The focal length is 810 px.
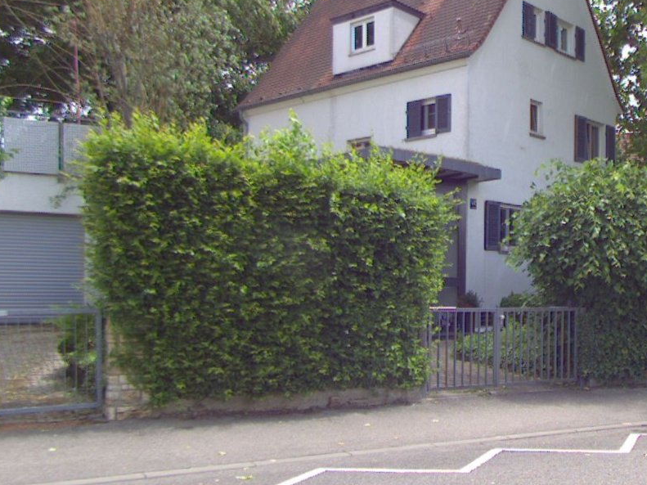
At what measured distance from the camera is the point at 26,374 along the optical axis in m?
11.9

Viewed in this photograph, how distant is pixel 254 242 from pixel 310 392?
197 centimetres

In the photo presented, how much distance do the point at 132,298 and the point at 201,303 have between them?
2.47 feet

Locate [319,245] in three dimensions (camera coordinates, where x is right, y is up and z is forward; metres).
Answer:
(-0.02, -0.04, 9.82)

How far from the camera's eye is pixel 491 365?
1133cm

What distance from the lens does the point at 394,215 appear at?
10.3m

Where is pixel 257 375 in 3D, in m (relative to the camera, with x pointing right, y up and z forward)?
(-0.77, -1.53, 9.77)

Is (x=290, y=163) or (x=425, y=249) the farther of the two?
(x=425, y=249)

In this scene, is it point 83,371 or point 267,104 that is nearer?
point 83,371

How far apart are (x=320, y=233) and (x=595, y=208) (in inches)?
176

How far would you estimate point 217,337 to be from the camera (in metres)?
9.54

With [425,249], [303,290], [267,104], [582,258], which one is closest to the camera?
[303,290]

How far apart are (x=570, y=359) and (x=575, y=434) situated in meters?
3.50

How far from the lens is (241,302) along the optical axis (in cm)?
958

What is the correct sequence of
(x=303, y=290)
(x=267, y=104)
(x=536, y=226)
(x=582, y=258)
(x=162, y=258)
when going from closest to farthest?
1. (x=162, y=258)
2. (x=303, y=290)
3. (x=582, y=258)
4. (x=536, y=226)
5. (x=267, y=104)

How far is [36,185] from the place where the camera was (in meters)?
18.5

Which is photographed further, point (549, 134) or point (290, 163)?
point (549, 134)

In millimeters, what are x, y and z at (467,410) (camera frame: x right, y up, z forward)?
(1844, -2071, 10105)

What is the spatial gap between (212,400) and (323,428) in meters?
1.43

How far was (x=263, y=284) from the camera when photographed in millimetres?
9782

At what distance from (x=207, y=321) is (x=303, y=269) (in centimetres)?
130

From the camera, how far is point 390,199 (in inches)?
409

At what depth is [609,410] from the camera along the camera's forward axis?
1025 centimetres
